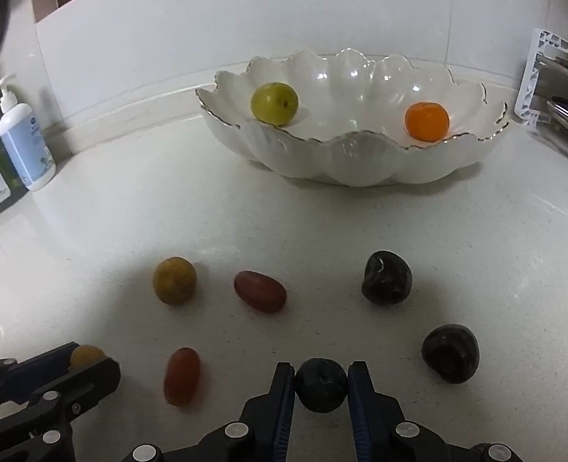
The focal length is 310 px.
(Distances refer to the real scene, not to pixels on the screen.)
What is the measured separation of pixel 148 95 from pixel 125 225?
0.824ft

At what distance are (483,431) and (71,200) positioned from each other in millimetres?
417

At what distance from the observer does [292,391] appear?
96 mm

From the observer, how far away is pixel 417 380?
0.12m

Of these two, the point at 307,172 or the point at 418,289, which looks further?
the point at 307,172

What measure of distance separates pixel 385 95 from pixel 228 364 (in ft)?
1.13

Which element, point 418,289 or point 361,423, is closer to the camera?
point 361,423

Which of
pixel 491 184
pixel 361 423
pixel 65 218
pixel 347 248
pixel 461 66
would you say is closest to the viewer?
pixel 361 423

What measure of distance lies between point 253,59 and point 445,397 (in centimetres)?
37.9

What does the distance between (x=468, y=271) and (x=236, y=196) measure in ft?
0.59

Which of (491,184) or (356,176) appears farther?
(491,184)

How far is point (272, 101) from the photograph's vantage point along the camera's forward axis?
293mm

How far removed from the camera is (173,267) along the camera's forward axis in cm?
16.9

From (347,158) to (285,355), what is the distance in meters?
0.12

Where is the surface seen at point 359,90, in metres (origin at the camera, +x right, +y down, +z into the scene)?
(0.089, -0.182, 0.357)

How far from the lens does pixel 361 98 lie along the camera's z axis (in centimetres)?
35.6

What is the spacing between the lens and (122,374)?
0.472 feet

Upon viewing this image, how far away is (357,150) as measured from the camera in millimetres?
170

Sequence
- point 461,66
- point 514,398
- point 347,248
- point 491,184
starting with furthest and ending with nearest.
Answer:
point 461,66 → point 491,184 → point 347,248 → point 514,398

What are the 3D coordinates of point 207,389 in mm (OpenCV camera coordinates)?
(-40, 76, 135)

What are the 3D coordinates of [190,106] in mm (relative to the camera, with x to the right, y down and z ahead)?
(-134, -178, 400)

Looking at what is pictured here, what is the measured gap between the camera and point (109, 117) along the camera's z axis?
39.2cm

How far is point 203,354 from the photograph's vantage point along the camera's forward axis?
150 millimetres
